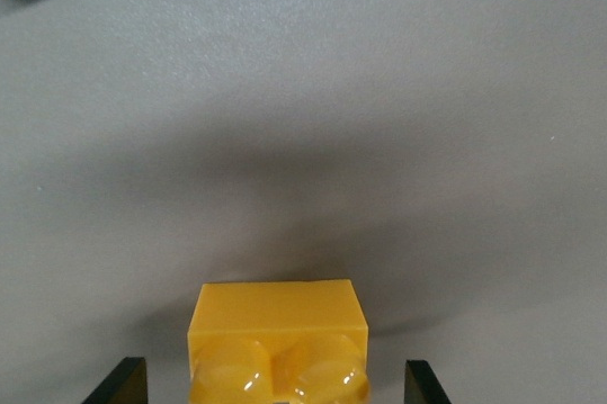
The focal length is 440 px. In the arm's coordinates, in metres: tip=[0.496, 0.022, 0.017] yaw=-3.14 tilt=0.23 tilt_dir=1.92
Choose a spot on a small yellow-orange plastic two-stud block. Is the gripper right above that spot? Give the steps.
Small yellow-orange plastic two-stud block: at (277, 353)
Where the gripper would land: (277, 369)
Error right in the picture ≈ 0.001 m
Error up in the picture ≈ 0.015 m
Picture right, in the arm's axes = (cos(yaw), sin(yaw)) = (cos(-3.14), sin(-3.14)) = (-1.000, -0.002)
Picture up, in the arm's axes = (-sin(yaw), cos(yaw)) = (0.002, -1.000)
Move = error right × picture right + error up × picture up = 0.001 × (-1.000, -0.002) + 0.015 × (0.002, -1.000) = (-0.001, -0.015) m
Goal = tip + move = (0.496, 0.022) + (-0.001, -0.015) = (0.495, 0.007) m
Length of the move = √((-0.001)² + (-0.015)²) = 0.015 m
Lined up (within 0.02 m)? 0.015 < 0.02, so yes
